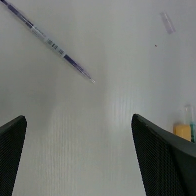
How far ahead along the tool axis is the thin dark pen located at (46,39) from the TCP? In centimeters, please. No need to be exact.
I'd say 11 cm.

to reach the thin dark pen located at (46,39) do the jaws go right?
no

